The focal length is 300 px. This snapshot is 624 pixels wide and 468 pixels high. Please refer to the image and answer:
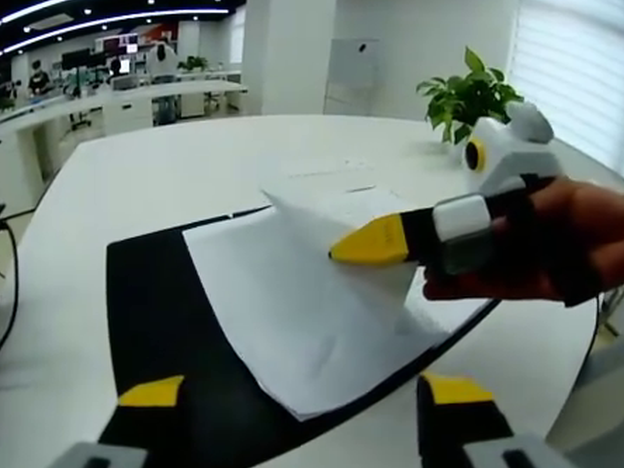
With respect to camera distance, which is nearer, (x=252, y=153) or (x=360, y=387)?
(x=360, y=387)

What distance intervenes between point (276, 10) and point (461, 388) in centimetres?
300.2

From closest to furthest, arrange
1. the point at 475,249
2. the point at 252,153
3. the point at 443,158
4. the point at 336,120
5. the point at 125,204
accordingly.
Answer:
the point at 475,249, the point at 125,204, the point at 252,153, the point at 443,158, the point at 336,120

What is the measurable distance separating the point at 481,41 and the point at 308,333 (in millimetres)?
2870

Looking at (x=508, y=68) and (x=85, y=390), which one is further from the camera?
(x=508, y=68)

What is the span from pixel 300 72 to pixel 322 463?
3117mm

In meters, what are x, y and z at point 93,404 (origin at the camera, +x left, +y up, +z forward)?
(0.179, -0.138, 0.163)

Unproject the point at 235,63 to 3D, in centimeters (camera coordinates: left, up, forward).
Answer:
(173.4, 395.0, 589.2)

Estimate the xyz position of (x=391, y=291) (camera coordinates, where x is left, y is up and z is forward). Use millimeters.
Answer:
(-55, -39, 196)

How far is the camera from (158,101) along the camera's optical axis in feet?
12.430

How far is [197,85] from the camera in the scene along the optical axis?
2.446 metres

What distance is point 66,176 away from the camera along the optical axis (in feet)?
1.724

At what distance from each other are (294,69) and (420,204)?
2.674 metres

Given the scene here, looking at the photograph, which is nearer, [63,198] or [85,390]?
[85,390]

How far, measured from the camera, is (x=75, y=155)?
2.142 feet

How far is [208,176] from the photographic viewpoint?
0.545 m

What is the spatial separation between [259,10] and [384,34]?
1.375m

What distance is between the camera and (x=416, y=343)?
254 mm

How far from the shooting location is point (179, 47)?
5.994m

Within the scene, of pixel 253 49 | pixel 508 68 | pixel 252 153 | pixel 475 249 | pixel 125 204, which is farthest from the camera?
pixel 253 49

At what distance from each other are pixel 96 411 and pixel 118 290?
0.146 m

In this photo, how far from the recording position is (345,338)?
257 millimetres

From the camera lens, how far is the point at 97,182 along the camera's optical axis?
19.69 inches
